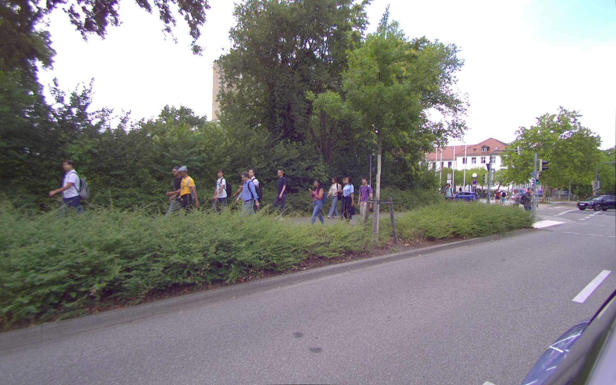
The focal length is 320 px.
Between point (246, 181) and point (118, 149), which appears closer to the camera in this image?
point (246, 181)

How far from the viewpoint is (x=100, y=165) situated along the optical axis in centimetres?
930

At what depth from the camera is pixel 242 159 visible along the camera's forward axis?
12882 millimetres

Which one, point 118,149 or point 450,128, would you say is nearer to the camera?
point 118,149

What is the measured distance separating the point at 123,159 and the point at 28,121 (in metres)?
2.43

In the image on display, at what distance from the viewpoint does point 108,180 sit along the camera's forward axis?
952 cm

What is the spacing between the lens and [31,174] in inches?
342

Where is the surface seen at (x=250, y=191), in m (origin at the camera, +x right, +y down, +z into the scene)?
(-1.47, 0.07, 8.78)

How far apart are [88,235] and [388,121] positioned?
638 centimetres

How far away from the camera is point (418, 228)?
8.65 m

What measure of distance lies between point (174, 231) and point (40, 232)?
1517mm

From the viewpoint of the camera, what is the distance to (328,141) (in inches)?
840

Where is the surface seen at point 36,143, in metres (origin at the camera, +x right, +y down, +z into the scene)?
(-7.27, -1.17, 8.64)

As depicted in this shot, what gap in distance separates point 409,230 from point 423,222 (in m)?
0.52

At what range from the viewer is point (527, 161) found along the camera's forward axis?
1671 inches

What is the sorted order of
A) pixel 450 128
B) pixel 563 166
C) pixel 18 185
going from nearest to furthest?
pixel 18 185 < pixel 450 128 < pixel 563 166

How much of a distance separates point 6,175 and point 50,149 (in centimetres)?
126

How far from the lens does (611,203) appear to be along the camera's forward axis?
30.9 m

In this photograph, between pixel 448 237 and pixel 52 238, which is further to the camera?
pixel 448 237

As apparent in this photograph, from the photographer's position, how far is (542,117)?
4292cm

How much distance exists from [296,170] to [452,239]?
6734 millimetres

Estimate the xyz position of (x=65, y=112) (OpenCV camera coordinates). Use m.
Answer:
(-6.63, -2.04, 8.88)

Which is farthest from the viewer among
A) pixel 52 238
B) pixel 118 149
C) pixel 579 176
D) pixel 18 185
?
pixel 579 176
